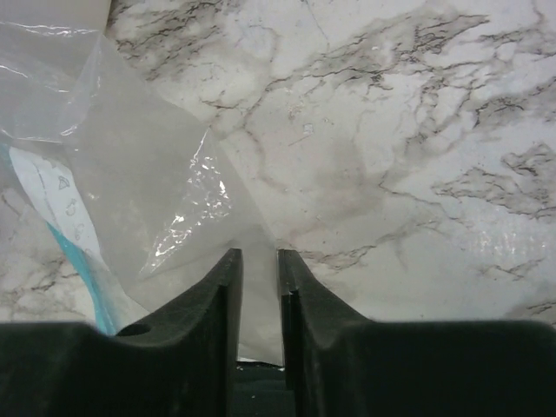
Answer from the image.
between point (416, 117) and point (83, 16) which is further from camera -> point (83, 16)
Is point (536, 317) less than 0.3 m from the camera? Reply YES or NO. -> YES
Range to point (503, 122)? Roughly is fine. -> 0.22 m
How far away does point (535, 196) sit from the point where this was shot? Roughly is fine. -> 0.22 m
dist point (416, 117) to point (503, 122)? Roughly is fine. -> 0.05 m
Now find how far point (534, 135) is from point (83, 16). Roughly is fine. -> 0.31 m
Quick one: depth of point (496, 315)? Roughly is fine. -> 0.23 m
